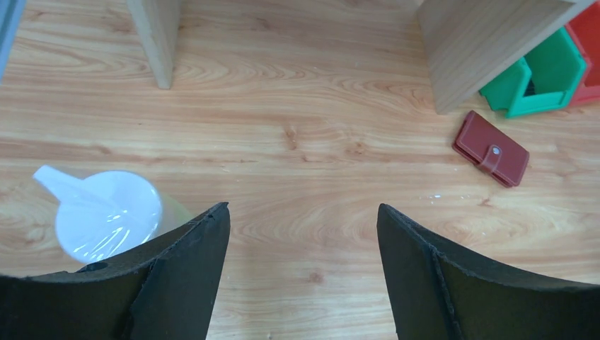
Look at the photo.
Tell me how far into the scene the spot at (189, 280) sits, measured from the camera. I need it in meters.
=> ~0.096 meters
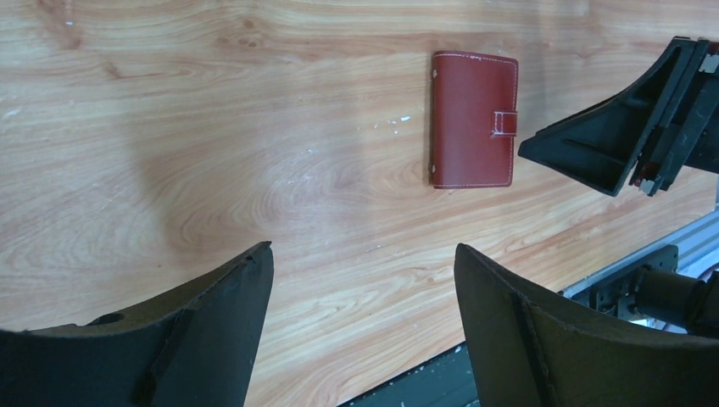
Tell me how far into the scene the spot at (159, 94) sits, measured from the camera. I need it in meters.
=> ~0.201 meters
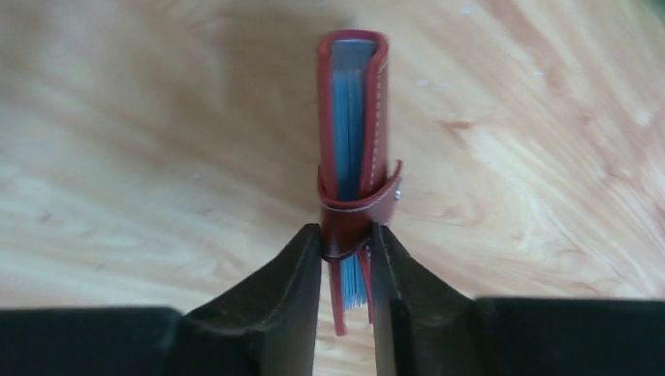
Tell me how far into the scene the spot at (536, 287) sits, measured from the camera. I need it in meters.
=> ~0.322 meters
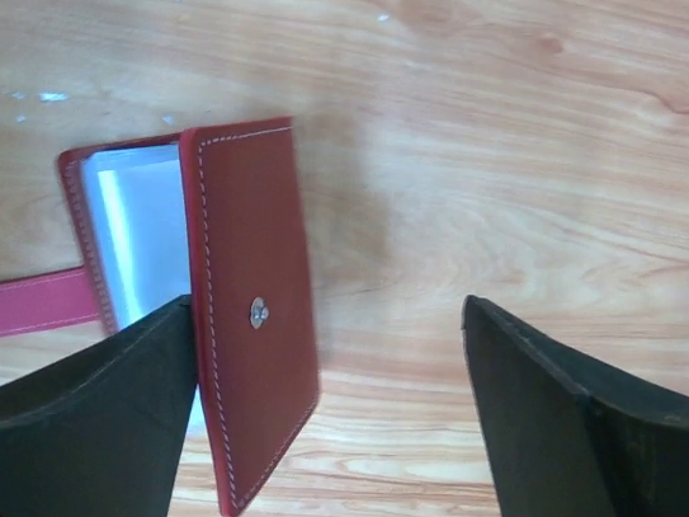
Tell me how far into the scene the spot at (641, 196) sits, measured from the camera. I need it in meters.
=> ~0.222 meters
